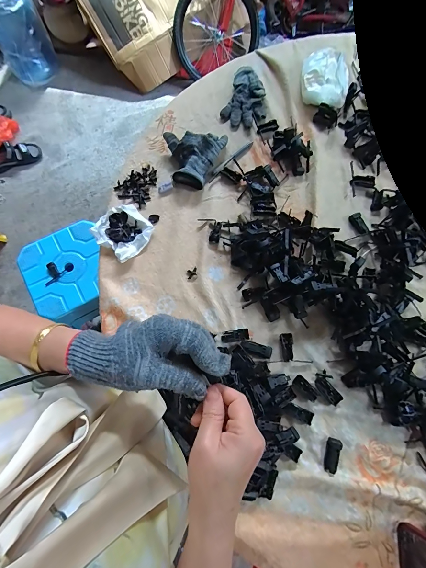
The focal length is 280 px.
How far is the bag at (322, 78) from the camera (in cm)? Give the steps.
Opposite edges: (330, 48), (330, 106)
True size ≈ 13.3 cm
Size in pixels = 106 - 48 = 58 px
Distance = focal length * true size / size in pixels = 280 * 13.3 / 58 = 64.2 cm
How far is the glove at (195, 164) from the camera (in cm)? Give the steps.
Opposite edges: (163, 137), (227, 137)
True size ≈ 13.3 cm
Size in pixels = 227 - 163 = 64 px
Distance = focal length * true size / size in pixels = 280 * 13.3 / 64 = 58.2 cm
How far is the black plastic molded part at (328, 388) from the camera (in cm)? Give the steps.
Opposite edges: (317, 372), (335, 406)
True size ≈ 6.4 cm
Size in pixels = sqrt((335 - 317)^2 + (406 - 372)^2) = 38 px
Distance = focal length * true size / size in pixels = 280 * 6.4 / 38 = 47.2 cm
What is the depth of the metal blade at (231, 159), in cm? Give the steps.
Opposite edges: (210, 177), (252, 142)
True size ≈ 11.8 cm
Size in pixels = sqrt((252 - 210)^2 + (177 - 142)^2) = 55 px
Distance = focal length * true size / size in pixels = 280 * 11.8 / 55 = 60.1 cm
